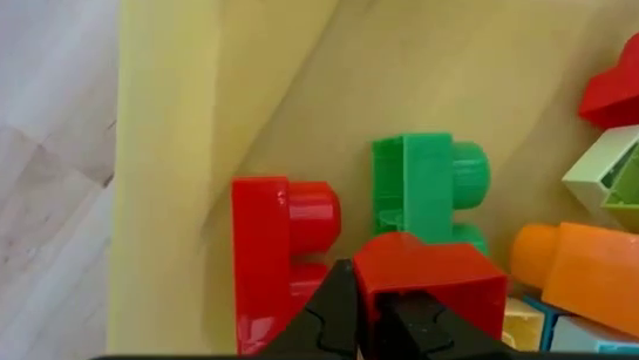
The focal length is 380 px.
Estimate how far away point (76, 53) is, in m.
0.15
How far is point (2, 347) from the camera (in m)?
0.15
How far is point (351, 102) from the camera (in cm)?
16.2
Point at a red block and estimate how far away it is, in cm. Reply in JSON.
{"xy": [285, 211], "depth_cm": 13.1}
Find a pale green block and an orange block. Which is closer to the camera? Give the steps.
Pale green block: at (590, 176), depth: about 15.9 cm
Orange block: at (617, 276), depth: about 12.9 cm
Compare the depths: 12.9 < 15.9
Closer to the camera: orange block
